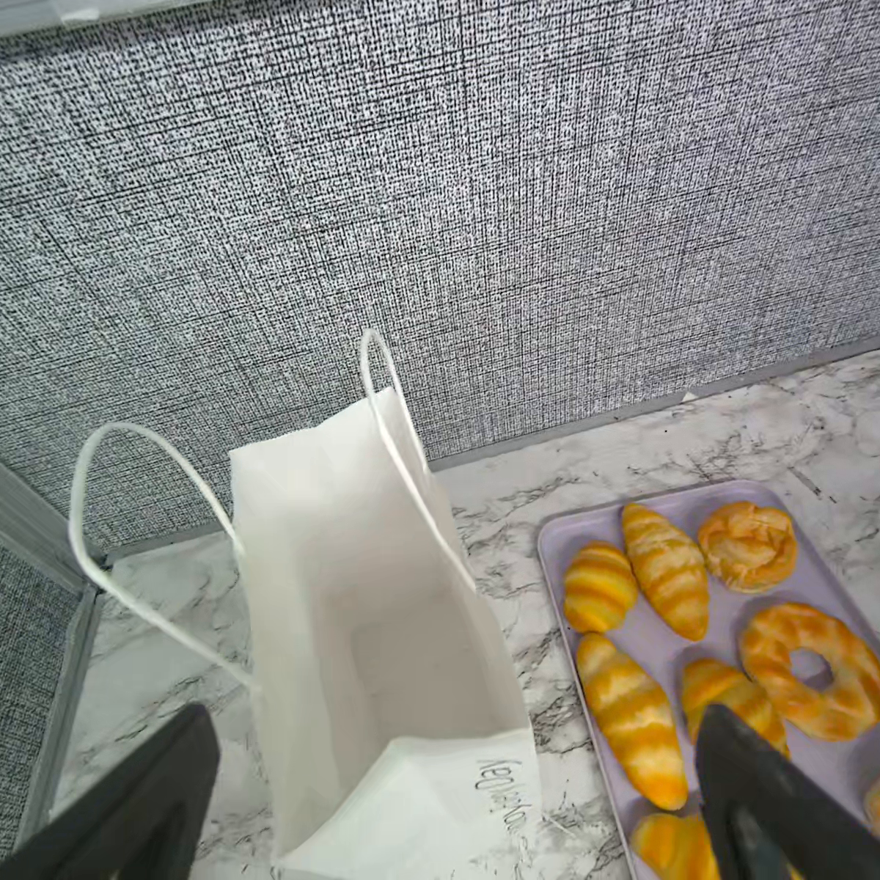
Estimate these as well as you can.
Looking through the wrist camera, the vertical separation between the gripper's forward line and the bag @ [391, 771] is 11.2 cm down.
Measured left/right from the fingertips, the bag sits 2.2 cm left.
The distance from the camera to the bag is 20.1 cm.
